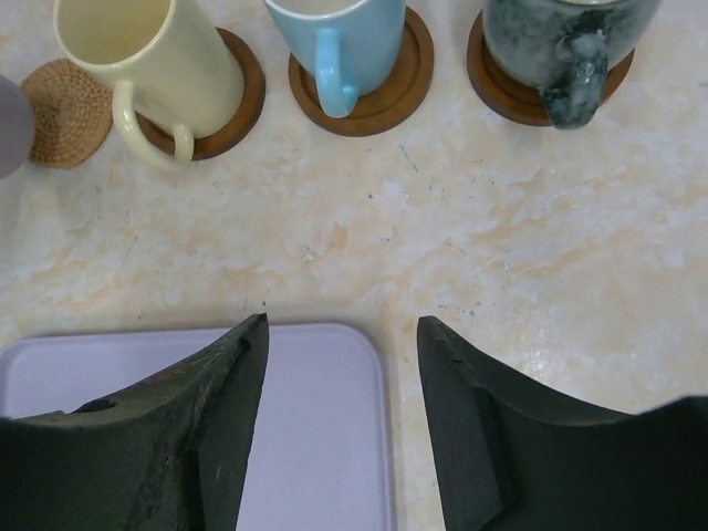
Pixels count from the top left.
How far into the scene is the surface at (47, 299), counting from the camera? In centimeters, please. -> 34.6cm
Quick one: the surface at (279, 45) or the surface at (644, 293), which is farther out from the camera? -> The surface at (279, 45)
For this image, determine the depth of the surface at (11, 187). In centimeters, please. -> 36.7cm
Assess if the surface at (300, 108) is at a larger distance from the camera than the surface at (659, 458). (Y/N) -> Y
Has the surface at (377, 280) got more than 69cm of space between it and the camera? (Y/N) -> N
